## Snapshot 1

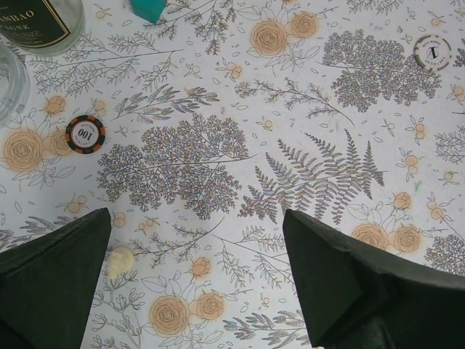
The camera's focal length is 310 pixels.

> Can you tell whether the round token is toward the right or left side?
Left.
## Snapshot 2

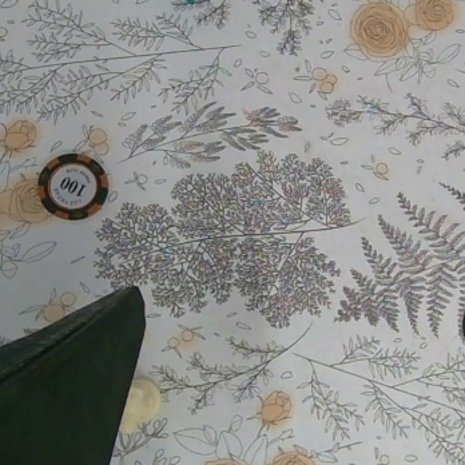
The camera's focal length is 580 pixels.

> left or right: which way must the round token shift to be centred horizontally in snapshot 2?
Right.
